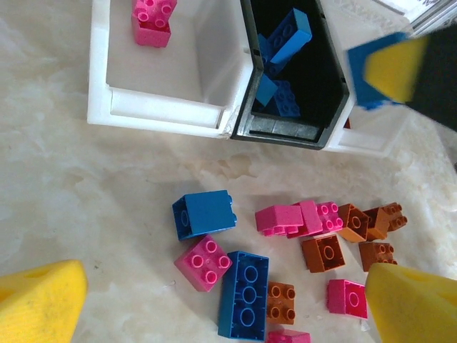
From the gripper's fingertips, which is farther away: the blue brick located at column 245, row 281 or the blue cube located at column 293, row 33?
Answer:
blue cube
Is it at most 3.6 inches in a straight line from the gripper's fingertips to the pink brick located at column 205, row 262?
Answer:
No.
